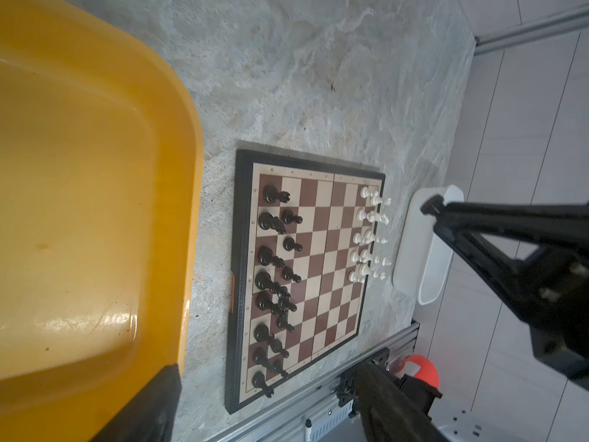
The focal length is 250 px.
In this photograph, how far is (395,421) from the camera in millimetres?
69

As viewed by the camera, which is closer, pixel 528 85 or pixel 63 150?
pixel 63 150

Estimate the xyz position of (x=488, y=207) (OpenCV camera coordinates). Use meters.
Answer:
(0.126, -0.007, 0.177)

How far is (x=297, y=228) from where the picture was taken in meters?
0.31

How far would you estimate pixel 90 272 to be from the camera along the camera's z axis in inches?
6.76

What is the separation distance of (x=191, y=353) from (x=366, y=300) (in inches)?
14.67

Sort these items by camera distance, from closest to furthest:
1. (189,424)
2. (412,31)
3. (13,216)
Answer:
(13,216) < (189,424) < (412,31)

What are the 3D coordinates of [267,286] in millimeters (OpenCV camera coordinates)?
(-33, 71, 278)

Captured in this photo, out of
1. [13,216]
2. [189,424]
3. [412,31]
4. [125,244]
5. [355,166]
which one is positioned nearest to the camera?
[13,216]

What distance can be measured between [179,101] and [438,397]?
57.2 centimetres

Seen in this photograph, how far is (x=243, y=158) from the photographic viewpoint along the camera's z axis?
0.24 metres

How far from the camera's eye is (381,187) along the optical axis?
1.465 feet

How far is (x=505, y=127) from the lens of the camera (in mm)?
698

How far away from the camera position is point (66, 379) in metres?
0.17

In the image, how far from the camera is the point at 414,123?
0.53 meters

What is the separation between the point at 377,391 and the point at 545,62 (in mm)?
883

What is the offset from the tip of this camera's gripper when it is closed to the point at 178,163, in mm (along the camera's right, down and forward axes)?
(-74, -95, 84)

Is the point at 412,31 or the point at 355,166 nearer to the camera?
the point at 355,166

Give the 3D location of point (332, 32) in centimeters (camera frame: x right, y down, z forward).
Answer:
(4.5, -21.7, 32.5)

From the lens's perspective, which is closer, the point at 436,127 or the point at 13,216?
the point at 13,216

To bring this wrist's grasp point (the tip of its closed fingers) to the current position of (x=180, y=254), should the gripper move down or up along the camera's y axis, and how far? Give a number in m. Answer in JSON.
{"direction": "up", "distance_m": 0.034}

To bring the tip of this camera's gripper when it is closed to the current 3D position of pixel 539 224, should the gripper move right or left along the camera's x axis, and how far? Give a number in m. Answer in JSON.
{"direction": "right", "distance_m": 0.147}

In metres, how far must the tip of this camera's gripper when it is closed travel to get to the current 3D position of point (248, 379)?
0.25

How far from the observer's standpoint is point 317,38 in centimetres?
30.8

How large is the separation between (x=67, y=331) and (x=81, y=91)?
0.16 m

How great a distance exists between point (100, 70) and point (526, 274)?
0.30 m

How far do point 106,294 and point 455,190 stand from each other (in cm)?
63.5
